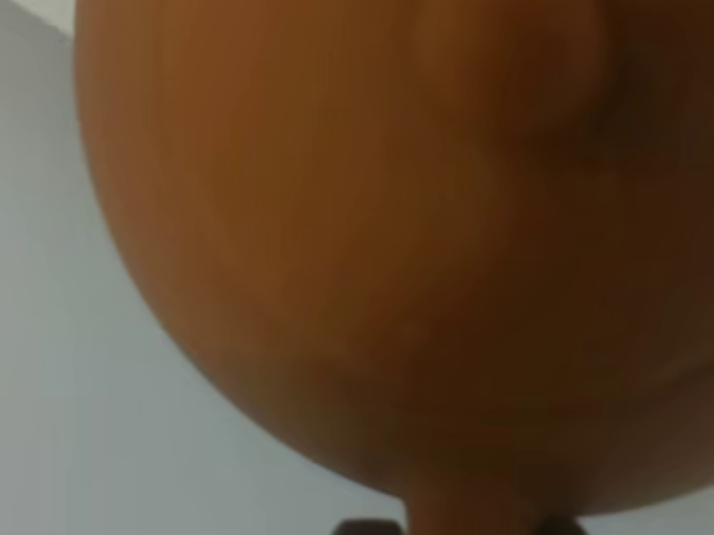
Q1. What's the z-distance of point (15,472) from the camera in cm? Return JSON.
A1. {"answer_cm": 32.0}

Q2. Looking at this photo, what's the depth of point (163,388) in cm? Return JSON.
A2. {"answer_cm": 33.9}

Q3. What's the camera depth reading for point (60,496) in cm? Return JSON.
A3. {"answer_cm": 32.1}

